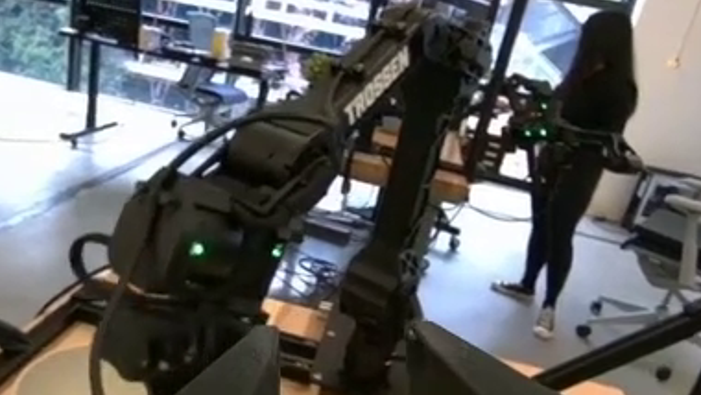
Seen from the camera, the point at <415, 47> lies at a depth of 0.53 m.
Given the point at <395, 159> and the point at <445, 279>, the farther one from the lens is the point at <445, 279>.
Of the point at <486, 266> and the point at <139, 106>, the one farther from the camera is the point at <139, 106>.
